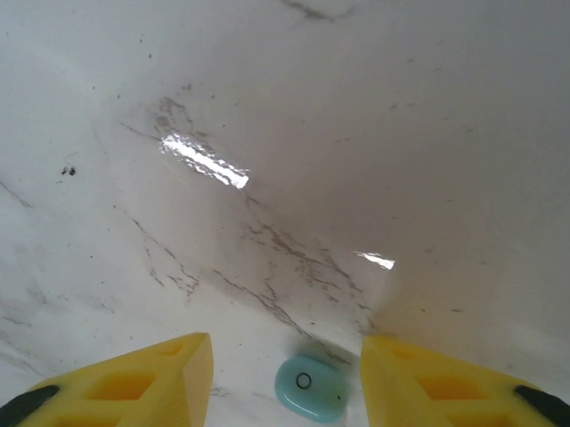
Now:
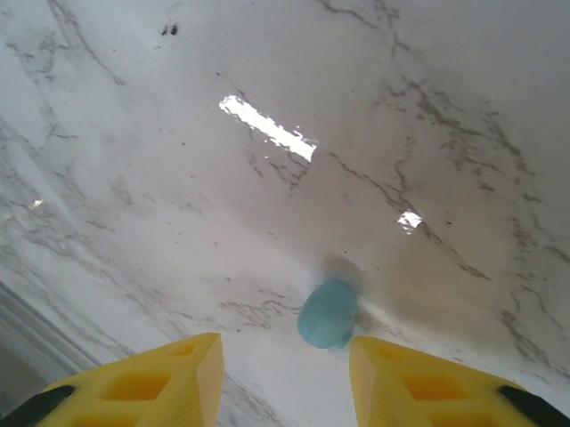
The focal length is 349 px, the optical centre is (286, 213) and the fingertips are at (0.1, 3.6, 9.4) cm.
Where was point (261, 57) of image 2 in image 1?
[148, 197]
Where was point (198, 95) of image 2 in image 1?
[99, 221]
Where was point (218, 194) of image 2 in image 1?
[127, 297]
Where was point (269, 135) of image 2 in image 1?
[163, 254]
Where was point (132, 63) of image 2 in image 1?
[37, 192]
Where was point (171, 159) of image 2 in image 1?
[81, 268]
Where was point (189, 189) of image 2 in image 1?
[100, 292]
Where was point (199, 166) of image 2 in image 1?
[108, 275]
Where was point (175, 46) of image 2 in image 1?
[74, 183]
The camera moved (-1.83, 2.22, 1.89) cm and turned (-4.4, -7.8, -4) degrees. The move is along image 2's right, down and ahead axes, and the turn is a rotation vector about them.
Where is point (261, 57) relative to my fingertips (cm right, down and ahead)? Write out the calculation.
In image 1: (148, 197)
Lens distortion: small
Without the rotation = (148, 197) rotated by (4.4, 7.8, 4) degrees = (202, 164)
Shift in y = 164 - 57 = 107 px
Pixels from centre = 164 - 213 = -49 px
Depth = (focal length * move down - pixels from centre * move ahead) / shift = (349 * 2.22 - (-49) * 1.89) / 107 = (774.78 - (-92.61)) / 107 = 867.39 / 107 = 8.1 cm
Right of the camera = (x - centre x) * depth / focal length = (261 - 286) * 8.1 / 349 = -0.6 cm
Down from the camera = (y - centre y) * depth / focal length = (57 - 213) * 8.1 / 349 = -3.6 cm
From the fingertips = (right, down, depth) - fingertips = (-0.6, -3.6, 8.1) - (0.1, 3.6, 9.4) = (-0.7, -7.2, -1.3) cm
Between the fingers? no
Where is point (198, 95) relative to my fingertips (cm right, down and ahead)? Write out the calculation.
In image 1: (99, 221)
Lens distortion: small
Without the rotation = (99, 221) rotated by (4.4, 7.8, 4) degrees = (157, 184)
Shift in y = 184 - 95 = 89 px
Pixels from centre = 184 - 213 = -29 px
Depth = (focal length * move down - pixels from centre * move ahead) / shift = (349 * 2.22 - (-29) * 1.89) / 89 = (774.78 - (-54.81)) / 89 = 829.59 / 89 = 9.3 cm
Right of the camera = (x - centre x) * depth / focal length = (198 - 286) * 9.3 / 349 = -2.3 cm
Down from the camera = (y - centre y) * depth / focal length = (95 - 213) * 9.3 / 349 = -3.1 cm
From the fingertips = (right, down, depth) - fingertips = (-2.3, -3.1, 9.3) - (0.1, 3.6, 9.4) = (-2.4, -6.7, -0.1) cm
Between the fingers? no
